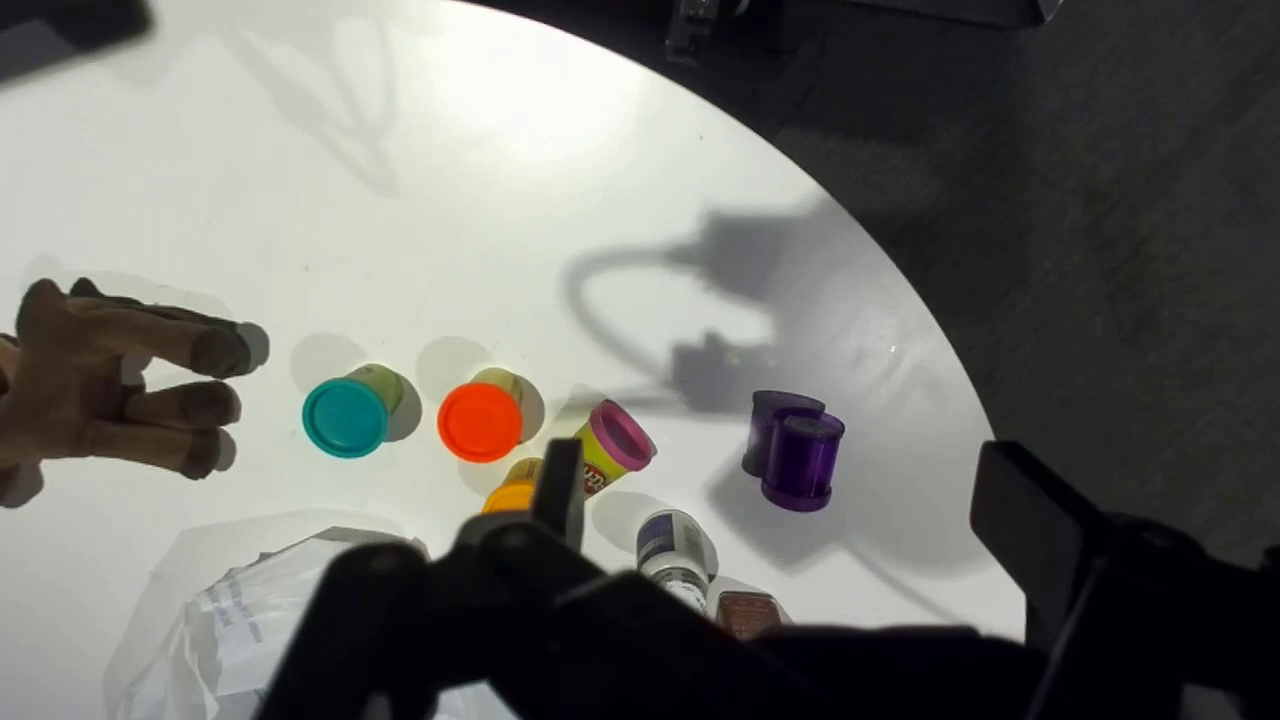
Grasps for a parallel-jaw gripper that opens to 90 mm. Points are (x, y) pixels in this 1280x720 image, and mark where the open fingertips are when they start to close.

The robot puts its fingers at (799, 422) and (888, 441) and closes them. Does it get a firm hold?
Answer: No

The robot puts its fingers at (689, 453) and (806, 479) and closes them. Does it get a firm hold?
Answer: No

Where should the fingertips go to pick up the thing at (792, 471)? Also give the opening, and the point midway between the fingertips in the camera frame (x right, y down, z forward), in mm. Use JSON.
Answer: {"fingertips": [[753, 447], [843, 461]], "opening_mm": 62, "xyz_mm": [103, 60, 490]}

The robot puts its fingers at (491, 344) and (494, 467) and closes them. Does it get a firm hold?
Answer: Yes

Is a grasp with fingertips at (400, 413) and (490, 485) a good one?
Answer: No

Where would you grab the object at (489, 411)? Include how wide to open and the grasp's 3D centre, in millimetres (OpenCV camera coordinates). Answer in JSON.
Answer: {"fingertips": [[441, 379], [538, 435]], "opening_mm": 71, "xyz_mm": [-99, 28, 472]}

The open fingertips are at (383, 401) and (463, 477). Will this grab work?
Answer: No

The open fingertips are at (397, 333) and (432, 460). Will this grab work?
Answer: No

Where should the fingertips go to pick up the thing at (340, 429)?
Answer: [[321, 362], [404, 441]]

